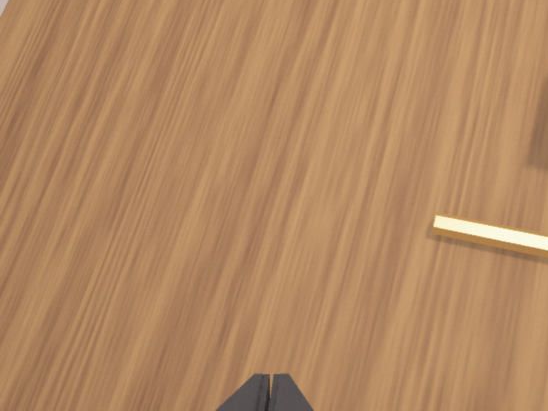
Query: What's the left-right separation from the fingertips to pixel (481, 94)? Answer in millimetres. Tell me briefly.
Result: 71 mm to the right to line up with pixel (481, 94).
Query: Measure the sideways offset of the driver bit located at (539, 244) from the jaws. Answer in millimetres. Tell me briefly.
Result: From here, 79 mm to the right.
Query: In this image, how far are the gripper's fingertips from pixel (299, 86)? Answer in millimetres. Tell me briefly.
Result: My estimate: 112 mm.
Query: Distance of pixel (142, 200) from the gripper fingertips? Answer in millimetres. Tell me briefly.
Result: My estimate: 103 mm.
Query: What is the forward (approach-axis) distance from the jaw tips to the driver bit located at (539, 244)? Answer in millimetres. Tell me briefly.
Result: Looks like 21 mm.
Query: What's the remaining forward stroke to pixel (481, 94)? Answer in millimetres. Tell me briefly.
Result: 53 mm along the approach axis.
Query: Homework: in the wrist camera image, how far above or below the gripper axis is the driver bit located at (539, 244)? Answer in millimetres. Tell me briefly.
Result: A correction of 32 mm up.
